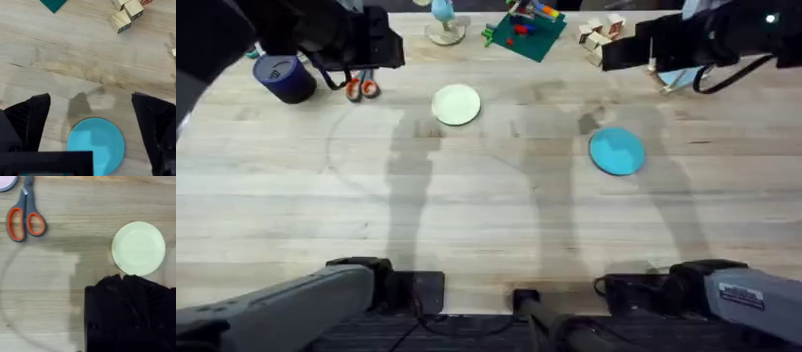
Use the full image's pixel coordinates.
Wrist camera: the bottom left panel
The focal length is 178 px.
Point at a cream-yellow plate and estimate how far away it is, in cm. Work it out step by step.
Pixel: (139, 248)
Opposite edges: (111, 248), (165, 248)
Span in the image = 165 - 111 = 54 px
Real span ≈ 11.8 cm
Depth = focal length × real span / span in the image = 178 × 11.8 / 54 = 38.9 cm
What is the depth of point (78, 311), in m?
0.380
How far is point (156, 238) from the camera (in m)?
0.381
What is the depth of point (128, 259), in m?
0.381
